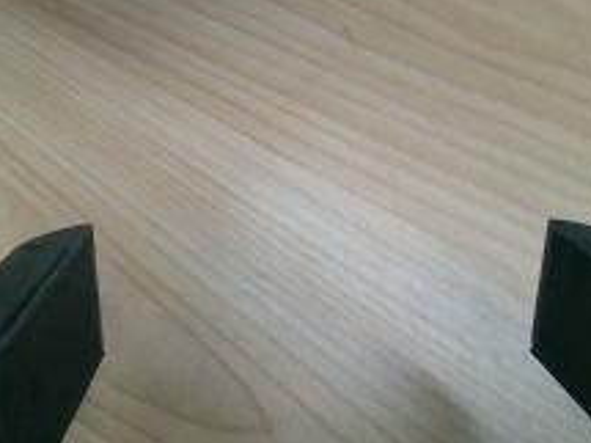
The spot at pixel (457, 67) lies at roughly 16.5 centimetres from the camera.
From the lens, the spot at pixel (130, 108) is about 14.5 centimetres away.
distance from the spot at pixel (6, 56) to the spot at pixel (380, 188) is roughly 10.1 centimetres
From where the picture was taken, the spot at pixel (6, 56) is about 14.9 centimetres away.
